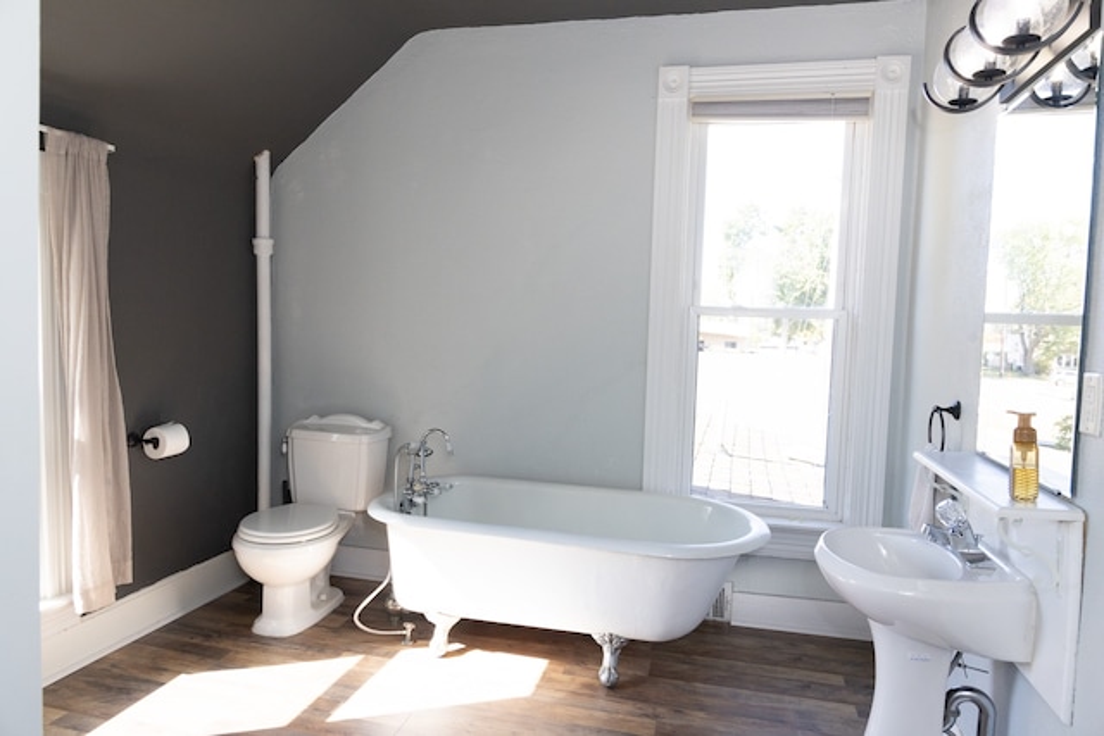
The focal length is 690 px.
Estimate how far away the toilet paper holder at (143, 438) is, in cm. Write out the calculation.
Endpoints: (126, 438), (159, 438)
Real size ≈ 13.4 cm
Apparent size = 159 - 126 = 33 px
Depth = focal length · real size / apparent size = 690 · 13.4 / 33 = 280.2 cm
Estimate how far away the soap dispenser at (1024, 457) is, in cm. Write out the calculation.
Endpoints: (1024, 411), (1024, 503)
Real size ≈ 21.0 cm
Apparent size = 503 - 411 = 92 px
Depth = focal length · real size / apparent size = 690 · 21.0 / 92 = 157.5 cm
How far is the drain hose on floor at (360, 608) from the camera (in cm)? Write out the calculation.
Endpoints: (380, 581), (410, 643)
Real size ≈ 29.1 cm
Apparent size = √((410 - 380)² + (643 - 581)²) = 69 px
Depth = focal length · real size / apparent size = 690 · 29.1 / 69 = 291.0 cm
